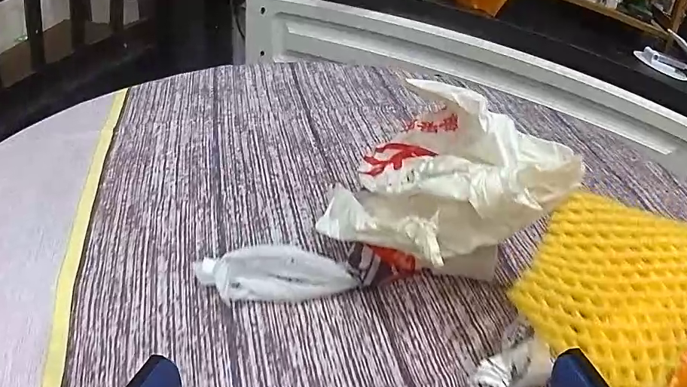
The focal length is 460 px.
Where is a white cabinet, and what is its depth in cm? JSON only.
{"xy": [478, 51], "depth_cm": 58.6}
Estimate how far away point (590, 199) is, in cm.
20.0
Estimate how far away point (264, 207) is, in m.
0.28
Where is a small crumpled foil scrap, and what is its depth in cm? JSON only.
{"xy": [505, 372], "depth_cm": 19.6}
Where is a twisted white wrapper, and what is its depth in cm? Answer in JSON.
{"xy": [275, 277], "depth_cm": 23.2}
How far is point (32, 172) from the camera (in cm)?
27.8
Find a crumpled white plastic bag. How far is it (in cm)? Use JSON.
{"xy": [463, 179], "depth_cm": 18.7}
